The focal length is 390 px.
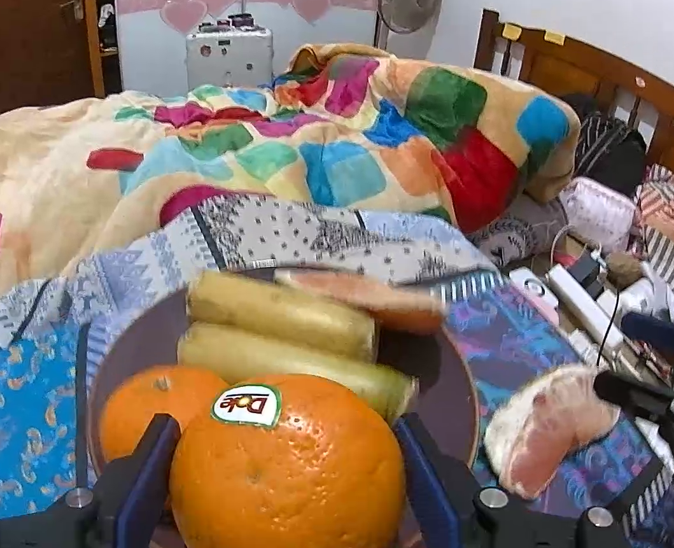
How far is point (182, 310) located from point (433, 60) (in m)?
1.963

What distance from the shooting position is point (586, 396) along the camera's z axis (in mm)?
192

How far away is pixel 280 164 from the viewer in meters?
0.503

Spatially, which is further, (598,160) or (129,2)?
(129,2)

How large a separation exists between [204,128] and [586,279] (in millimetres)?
721

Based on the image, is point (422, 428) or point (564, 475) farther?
point (564, 475)

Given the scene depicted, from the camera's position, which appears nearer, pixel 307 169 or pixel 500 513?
pixel 500 513

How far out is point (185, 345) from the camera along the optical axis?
0.567 ft

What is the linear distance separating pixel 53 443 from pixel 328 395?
0.543 ft

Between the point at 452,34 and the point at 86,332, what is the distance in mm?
1918

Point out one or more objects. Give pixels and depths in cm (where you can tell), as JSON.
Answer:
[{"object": "pomelo wedge", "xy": [376, 298], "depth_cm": 20.3}, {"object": "dark round plate", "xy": [459, 406], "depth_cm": 18.2}, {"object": "wooden headboard", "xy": [669, 100]}, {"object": "Dole sticker", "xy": [247, 405], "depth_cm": 9.0}]

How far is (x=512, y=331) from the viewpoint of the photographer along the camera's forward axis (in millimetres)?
254

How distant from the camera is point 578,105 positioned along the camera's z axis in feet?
3.227

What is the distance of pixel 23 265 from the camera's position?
33.0 centimetres

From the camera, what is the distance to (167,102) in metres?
0.823

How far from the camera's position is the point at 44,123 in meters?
0.576

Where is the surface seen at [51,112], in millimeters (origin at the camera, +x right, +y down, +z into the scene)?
(-596, -376, 629)

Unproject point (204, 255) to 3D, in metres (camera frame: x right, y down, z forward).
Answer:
(-0.119, -0.018, 0.341)
